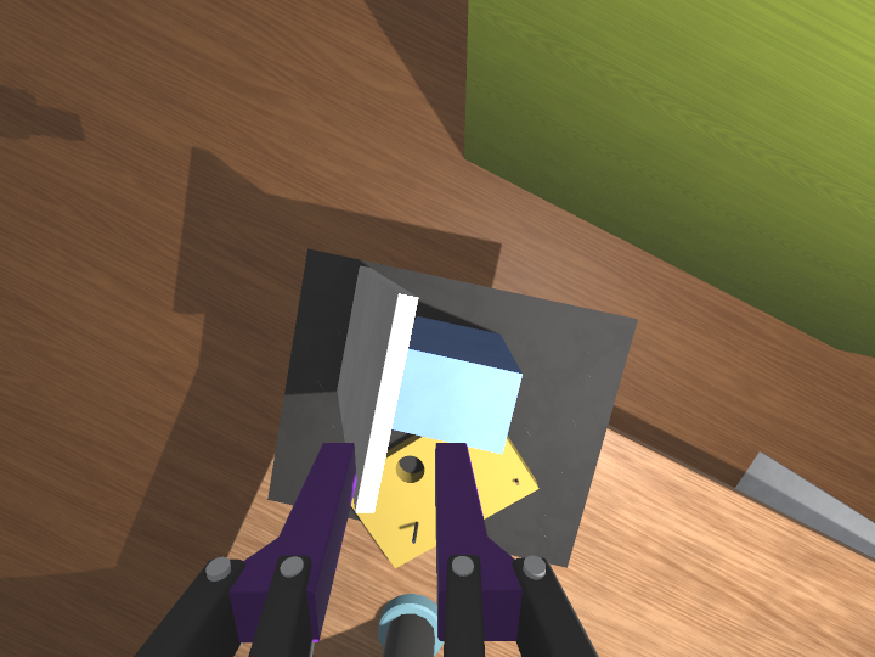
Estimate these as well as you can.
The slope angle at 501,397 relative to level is 0°.
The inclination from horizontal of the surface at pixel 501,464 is 0°.
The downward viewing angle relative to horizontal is 81°.
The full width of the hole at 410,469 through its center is 0.036m.
